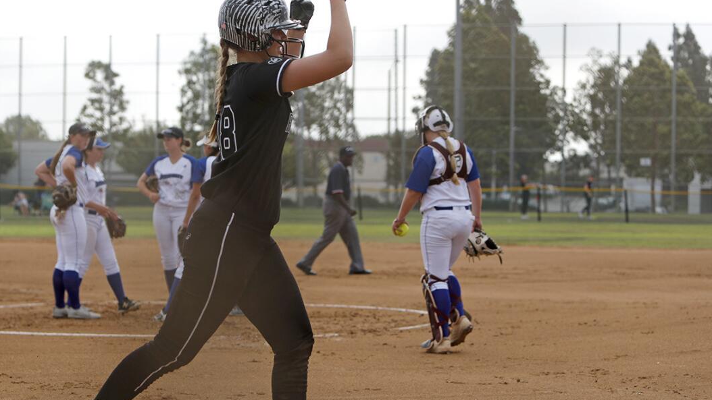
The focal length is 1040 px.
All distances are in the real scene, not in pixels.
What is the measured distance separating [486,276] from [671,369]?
906 cm

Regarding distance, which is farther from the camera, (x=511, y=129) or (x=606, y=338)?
(x=511, y=129)

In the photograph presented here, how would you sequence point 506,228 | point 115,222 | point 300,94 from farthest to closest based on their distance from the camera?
1. point 300,94
2. point 506,228
3. point 115,222

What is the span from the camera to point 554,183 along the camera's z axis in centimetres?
4961

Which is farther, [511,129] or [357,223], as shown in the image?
[511,129]

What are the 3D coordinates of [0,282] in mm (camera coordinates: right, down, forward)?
(-5547, 1294, 16008)

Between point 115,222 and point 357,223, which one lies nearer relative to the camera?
point 115,222

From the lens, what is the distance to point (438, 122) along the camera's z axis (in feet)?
30.5

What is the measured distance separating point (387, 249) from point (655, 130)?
95.8 ft

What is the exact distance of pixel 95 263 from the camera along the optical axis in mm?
19982

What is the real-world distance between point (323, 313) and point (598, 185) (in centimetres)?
3929

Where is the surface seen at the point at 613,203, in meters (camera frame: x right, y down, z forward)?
(11.93, 0.16, 48.63)

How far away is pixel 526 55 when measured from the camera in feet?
167

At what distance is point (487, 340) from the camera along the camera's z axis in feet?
33.2

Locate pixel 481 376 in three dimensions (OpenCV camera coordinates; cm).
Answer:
(96, 136, 800)

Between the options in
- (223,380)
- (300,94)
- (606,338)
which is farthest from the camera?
(300,94)

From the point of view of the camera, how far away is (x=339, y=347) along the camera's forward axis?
31.5 ft

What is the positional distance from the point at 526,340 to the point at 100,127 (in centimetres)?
4436

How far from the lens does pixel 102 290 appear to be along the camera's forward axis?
15.0 meters

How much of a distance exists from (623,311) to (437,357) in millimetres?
4073

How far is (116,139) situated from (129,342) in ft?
141

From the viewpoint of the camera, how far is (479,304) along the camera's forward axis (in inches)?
526

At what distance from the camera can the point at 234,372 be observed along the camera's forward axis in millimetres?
8170
